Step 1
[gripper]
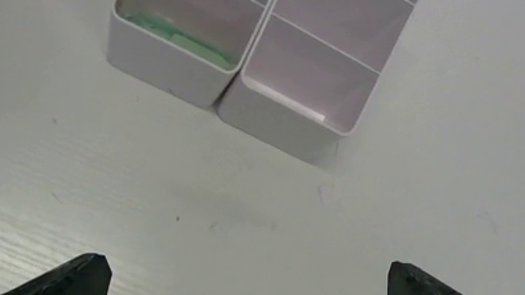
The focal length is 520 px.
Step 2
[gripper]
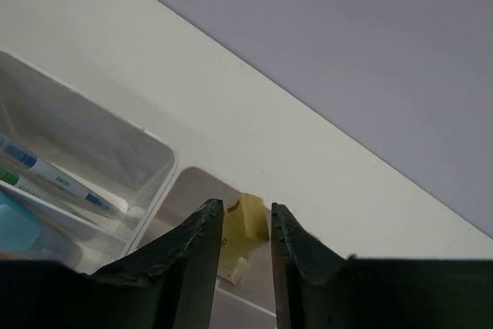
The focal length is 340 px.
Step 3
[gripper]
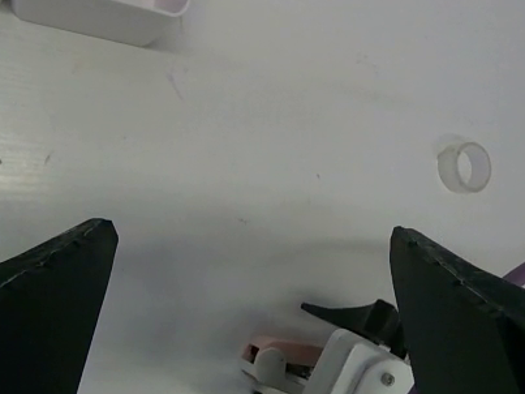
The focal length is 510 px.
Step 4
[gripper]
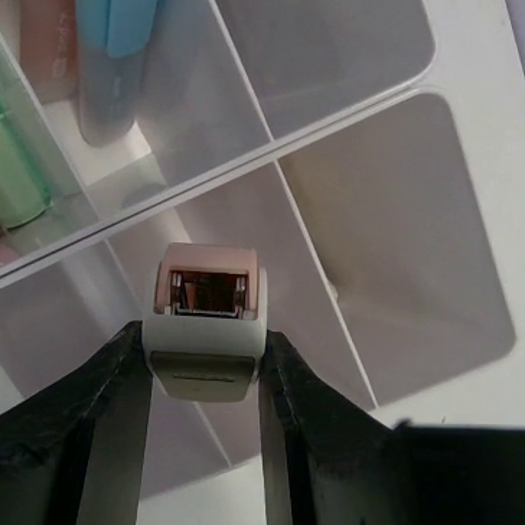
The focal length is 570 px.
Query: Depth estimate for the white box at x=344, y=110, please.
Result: 15.8 cm
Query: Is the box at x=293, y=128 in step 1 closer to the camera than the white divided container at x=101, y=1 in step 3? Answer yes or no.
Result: no
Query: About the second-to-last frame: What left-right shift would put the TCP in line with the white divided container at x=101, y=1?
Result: left by 8.9 cm
